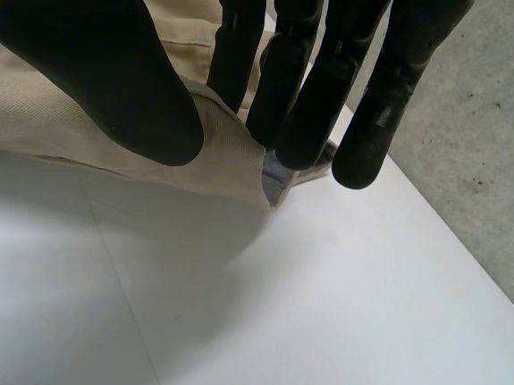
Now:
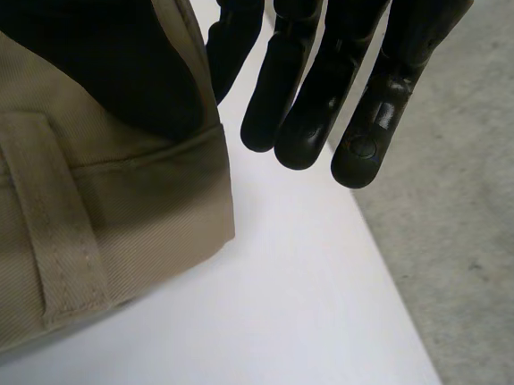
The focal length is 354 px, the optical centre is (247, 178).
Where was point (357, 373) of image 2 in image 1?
out of view
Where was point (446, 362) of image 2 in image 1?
out of view
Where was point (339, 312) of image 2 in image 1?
[475, 353]
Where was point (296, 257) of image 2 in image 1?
[423, 307]
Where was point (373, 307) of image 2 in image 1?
[510, 348]
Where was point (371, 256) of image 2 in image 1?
[494, 296]
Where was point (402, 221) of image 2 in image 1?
out of view
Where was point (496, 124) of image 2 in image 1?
out of view
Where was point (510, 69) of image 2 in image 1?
out of view
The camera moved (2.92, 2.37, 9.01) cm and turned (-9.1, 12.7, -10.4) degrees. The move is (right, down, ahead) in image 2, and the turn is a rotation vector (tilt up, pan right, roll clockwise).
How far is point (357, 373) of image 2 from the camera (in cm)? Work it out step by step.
Match in image 1: out of view, so can't triangulate
Depth by eye ~ 28.3 cm
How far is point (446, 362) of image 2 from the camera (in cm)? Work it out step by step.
Match in image 1: out of view, so can't triangulate
Depth by eye ~ 48.3 cm
